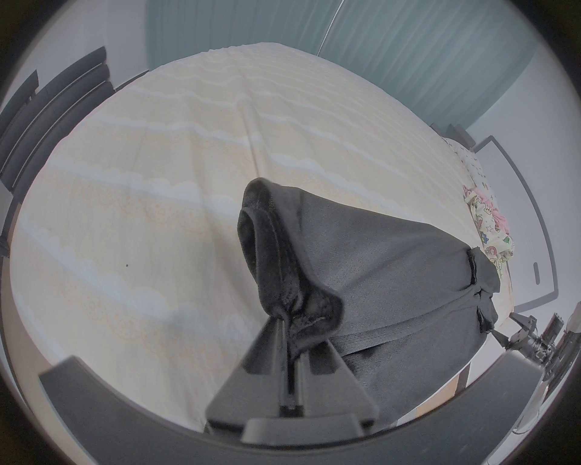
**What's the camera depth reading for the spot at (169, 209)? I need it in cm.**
9.1 centimetres.

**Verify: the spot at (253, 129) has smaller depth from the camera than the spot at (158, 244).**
No.

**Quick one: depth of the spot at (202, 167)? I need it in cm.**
11.2 centimetres.

